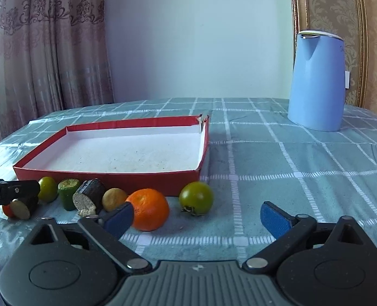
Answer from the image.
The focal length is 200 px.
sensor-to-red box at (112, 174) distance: 0.22 metres
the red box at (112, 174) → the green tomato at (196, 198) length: 0.10 metres
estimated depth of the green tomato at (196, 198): 0.19 metres
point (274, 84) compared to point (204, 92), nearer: Point (274, 84)
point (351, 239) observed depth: 0.06 metres
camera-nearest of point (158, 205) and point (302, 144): Point (158, 205)
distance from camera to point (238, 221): 0.19 metres
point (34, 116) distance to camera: 0.87 metres
